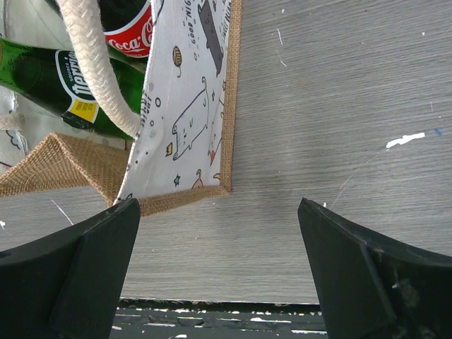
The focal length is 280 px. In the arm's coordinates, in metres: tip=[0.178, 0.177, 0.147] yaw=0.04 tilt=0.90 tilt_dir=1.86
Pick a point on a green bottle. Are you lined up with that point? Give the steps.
Green bottle: at (43, 74)
Going straight down, the gripper lands at: (261, 188)
Gap right in the image ≈ -0.124 m
Gap up in the image ≈ 0.083 m
Image right, in the arm's axes = (cos(yaw), sin(yaw)) = (cos(0.04), sin(0.04)) = (0.999, 0.040)
Image up, in the arm's axes = (-sin(yaw), cos(yaw)) = (-0.040, 0.999)
Move = gap right × image right + gap up × image up = -0.124 × (0.999, 0.040) + 0.083 × (-0.040, 0.999) = (-0.127, 0.078) m
New position = tip + move = (0.178, 0.177) + (-0.127, 0.078) = (0.051, 0.255) m
Distance to move = √((-0.127)² + 0.078²) = 0.149 m
Lined up (within 0.02 m)? 0.149 ≥ 0.02, so no
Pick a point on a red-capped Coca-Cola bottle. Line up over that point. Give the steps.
Red-capped Coca-Cola bottle: at (126, 19)
Going straight down, the gripper lands at: (261, 188)
Gap right in the image ≈ -0.053 m
Gap up in the image ≈ 0.105 m
Image right, in the arm's axes = (cos(yaw), sin(yaw)) = (cos(0.04), sin(0.04)) = (0.999, 0.040)
Image up, in the arm's axes = (-sin(yaw), cos(yaw)) = (-0.040, 0.999)
Move = gap right × image right + gap up × image up = -0.053 × (0.999, 0.040) + 0.105 × (-0.040, 0.999) = (-0.057, 0.103) m
New position = tip + move = (0.178, 0.177) + (-0.057, 0.103) = (0.121, 0.280) m
Distance to move = √((-0.057)² + 0.103²) = 0.118 m
Lined up to begin with (within 0.02 m)? 0.118 ≥ 0.02, so no
